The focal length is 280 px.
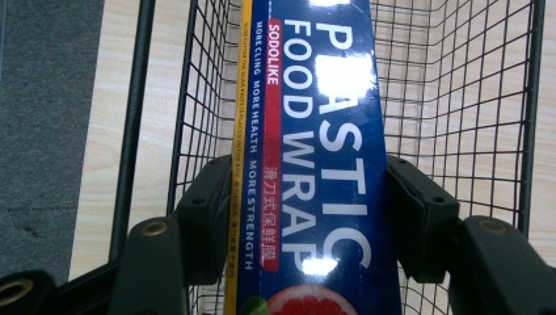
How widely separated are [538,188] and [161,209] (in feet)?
0.860

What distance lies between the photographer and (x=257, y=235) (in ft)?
0.228

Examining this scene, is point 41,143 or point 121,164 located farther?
point 41,143

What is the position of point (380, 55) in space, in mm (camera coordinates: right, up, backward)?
(72, 70, -197)

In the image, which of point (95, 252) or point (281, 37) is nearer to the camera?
point (281, 37)

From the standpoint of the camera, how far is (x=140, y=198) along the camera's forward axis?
0.611 ft

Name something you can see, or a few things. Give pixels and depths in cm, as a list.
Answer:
- plastic wrap box (315, 163): 7.6 cm

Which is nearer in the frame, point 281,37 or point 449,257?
point 449,257

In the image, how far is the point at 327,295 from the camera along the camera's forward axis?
0.067m

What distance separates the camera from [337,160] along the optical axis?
77 millimetres

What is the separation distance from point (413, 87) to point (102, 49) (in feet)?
0.699

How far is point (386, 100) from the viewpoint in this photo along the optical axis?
0.196m

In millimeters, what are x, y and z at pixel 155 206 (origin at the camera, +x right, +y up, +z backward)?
(-80, -33, -187)

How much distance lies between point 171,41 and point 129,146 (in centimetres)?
13.8

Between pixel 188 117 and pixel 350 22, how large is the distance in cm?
12.5

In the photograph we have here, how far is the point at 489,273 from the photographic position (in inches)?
1.96

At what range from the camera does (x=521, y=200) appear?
11.9 cm

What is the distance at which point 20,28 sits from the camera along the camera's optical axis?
79.1cm
